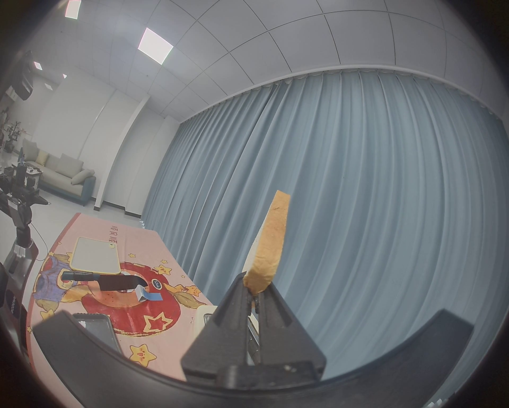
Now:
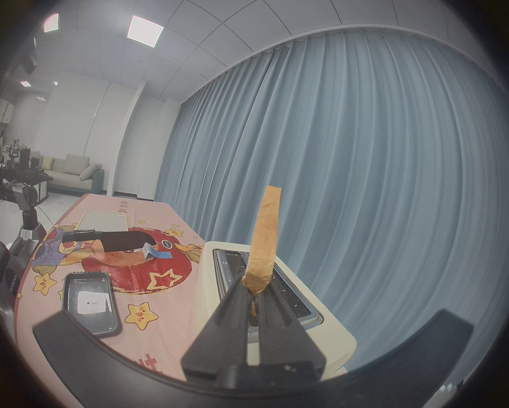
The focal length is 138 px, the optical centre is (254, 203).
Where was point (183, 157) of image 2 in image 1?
[176, 179]
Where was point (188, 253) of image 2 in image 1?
[176, 295]
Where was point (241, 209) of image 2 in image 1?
[229, 242]
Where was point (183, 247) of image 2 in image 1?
[172, 288]
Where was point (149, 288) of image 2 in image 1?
[145, 330]
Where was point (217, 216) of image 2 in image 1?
[205, 247]
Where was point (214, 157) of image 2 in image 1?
[206, 185]
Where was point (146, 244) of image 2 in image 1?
[139, 286]
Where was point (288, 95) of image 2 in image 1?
[283, 135]
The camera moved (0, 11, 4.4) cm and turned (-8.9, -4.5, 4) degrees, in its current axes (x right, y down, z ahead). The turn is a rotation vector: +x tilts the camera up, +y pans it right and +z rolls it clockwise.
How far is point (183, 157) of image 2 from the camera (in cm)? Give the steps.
Same point in image 1: (176, 179)
Lens distortion: too large to triangulate
Estimated depth ≈ 206.1 cm
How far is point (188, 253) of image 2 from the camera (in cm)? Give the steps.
Same point in image 1: (176, 295)
Lens distortion: too large to triangulate
Estimated depth ≈ 41.4 cm
